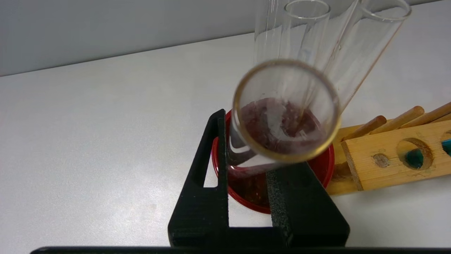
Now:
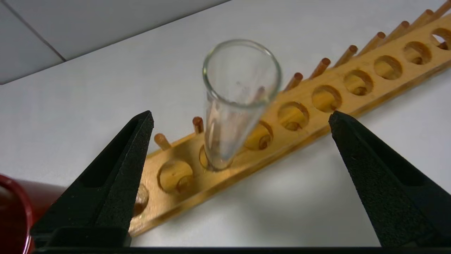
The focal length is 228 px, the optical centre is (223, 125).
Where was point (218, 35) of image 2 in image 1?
[410, 34]
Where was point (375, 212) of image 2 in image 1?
on the gripper
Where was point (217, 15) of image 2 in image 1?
[410, 15]
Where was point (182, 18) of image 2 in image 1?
[374, 12]
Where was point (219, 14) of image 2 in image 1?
[413, 14]
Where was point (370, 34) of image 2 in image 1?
out of view
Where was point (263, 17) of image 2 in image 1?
out of view
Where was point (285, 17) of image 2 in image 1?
out of view
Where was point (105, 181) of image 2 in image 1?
on the gripper
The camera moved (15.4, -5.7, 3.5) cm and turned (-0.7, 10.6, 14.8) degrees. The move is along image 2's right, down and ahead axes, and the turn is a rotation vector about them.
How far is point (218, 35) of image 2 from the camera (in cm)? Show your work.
Same point in image 1: (410, 34)
Lens distortion: small
With the camera's turn undone = (410, 34) rotated by (0.7, -10.6, -14.8) degrees = (324, 6)
Disparity in x = 324 − 218 = 106 px
Pixels from centre = 324 − 223 = 101 px
Depth = (focal length × move right − pixels from centre × move ahead) ÷ disparity = (228 × 15.4 − 101 × 3.5) ÷ 106 = (3511.2 − 353.5) ÷ 106 = 3157.7 ÷ 106 = 29.8 cm
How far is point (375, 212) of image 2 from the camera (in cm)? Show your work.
Same point in image 1: it moves with the camera, so can't triangulate
Depth ≈ 8.5 cm
